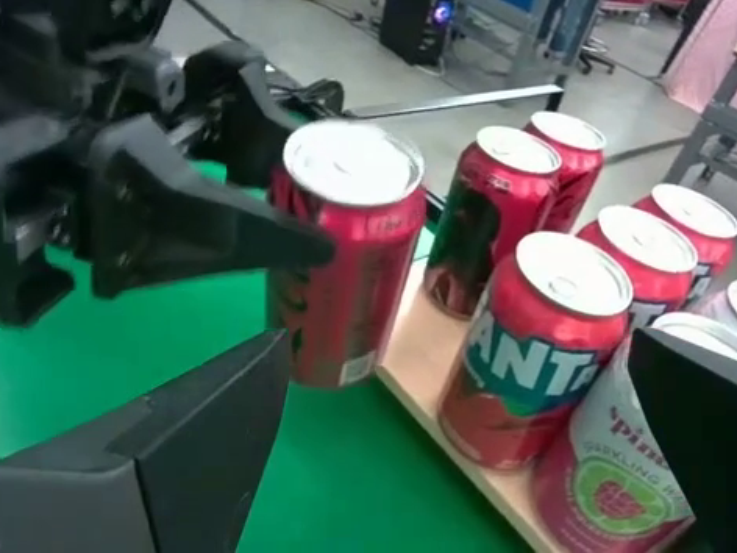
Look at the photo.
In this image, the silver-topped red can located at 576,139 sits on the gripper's right.
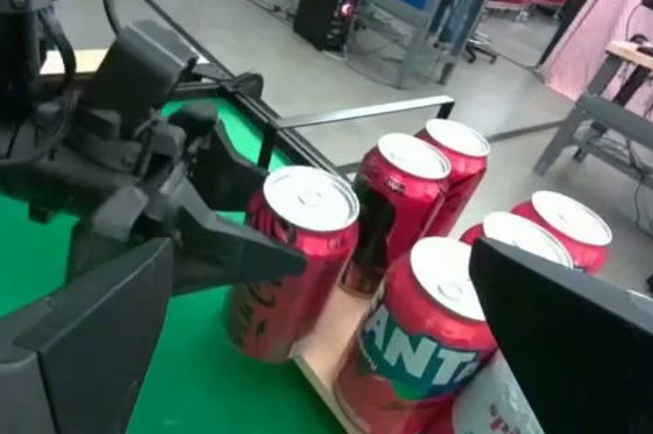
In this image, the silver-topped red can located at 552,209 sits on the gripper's right.
